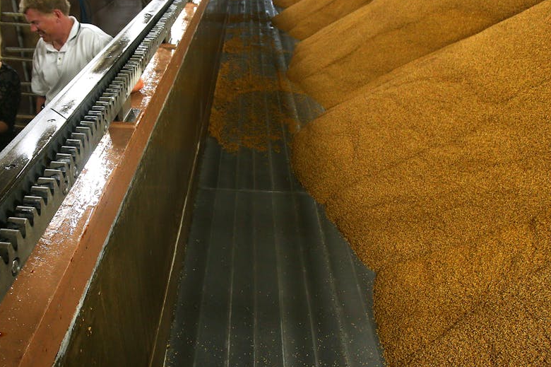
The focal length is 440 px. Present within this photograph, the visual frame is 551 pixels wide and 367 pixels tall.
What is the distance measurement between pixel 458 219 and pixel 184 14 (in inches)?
89.8

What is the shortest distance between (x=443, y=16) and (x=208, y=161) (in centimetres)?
251

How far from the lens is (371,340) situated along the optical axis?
1.95 m

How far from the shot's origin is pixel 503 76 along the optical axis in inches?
111

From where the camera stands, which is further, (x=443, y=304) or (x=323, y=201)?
(x=323, y=201)

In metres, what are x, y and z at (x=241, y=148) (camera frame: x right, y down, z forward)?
(-0.28, -0.26, 3.28)

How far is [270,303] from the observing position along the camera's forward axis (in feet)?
6.81

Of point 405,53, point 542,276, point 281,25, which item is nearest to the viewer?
point 542,276

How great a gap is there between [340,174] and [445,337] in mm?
1234

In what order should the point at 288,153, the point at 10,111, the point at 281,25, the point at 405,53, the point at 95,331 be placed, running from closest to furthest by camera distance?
the point at 95,331 → the point at 10,111 → the point at 288,153 → the point at 405,53 → the point at 281,25

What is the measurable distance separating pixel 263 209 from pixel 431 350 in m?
1.21

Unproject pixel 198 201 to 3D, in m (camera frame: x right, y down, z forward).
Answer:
(-0.49, 0.11, 2.67)

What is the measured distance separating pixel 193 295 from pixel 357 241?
92 cm

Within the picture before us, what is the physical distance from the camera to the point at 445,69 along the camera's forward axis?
123 inches

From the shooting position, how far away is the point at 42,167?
1.08 meters

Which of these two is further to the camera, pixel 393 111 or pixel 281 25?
pixel 281 25

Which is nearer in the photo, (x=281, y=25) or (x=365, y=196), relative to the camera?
(x=365, y=196)

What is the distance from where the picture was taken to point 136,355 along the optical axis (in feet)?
4.60

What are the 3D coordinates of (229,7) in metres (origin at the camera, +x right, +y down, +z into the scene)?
(-0.79, -2.91, 7.12)

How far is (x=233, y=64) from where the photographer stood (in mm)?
4852

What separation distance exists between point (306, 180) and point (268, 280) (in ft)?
3.03

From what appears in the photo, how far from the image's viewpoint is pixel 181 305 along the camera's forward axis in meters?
2.00

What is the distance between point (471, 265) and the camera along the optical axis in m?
2.04
